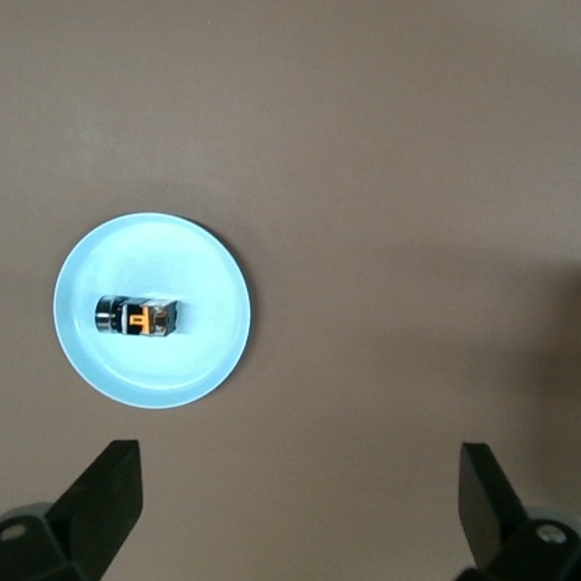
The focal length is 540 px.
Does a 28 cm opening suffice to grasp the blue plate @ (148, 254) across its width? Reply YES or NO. YES
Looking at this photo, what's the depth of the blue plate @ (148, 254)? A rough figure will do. about 0.51 m
